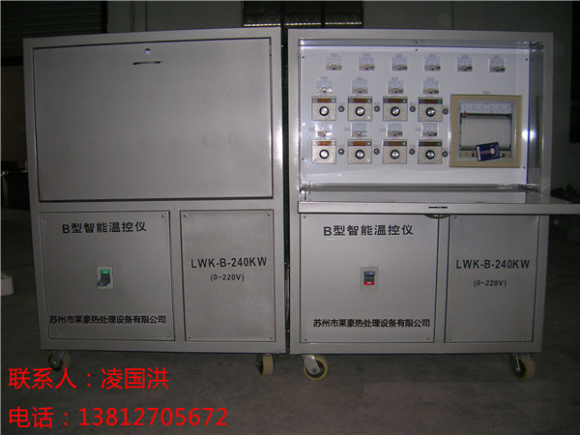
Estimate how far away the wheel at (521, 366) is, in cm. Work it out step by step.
Opposite edges: (522, 353), (522, 379)
Actual size ≈ 10.3 cm
Size in the image = 379 - 353 = 26 px
Focal length ≈ 570 px
Depth = focal length * actual size / size in the image = 570 * 10.3 / 26 = 225.8 cm
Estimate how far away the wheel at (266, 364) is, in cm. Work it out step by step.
Opposite edges: (264, 354), (264, 376)
Actual size ≈ 9.0 cm
Size in the image = 376 - 354 = 22 px
Depth = focal length * actual size / size in the image = 570 * 9.0 / 22 = 233.2 cm
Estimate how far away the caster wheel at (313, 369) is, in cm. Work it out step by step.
Opposite edges: (302, 367), (328, 367)
Actual size ≈ 10.4 cm
Size in the image = 328 - 302 = 26 px
Depth = focal length * actual size / size in the image = 570 * 10.4 / 26 = 228.0 cm
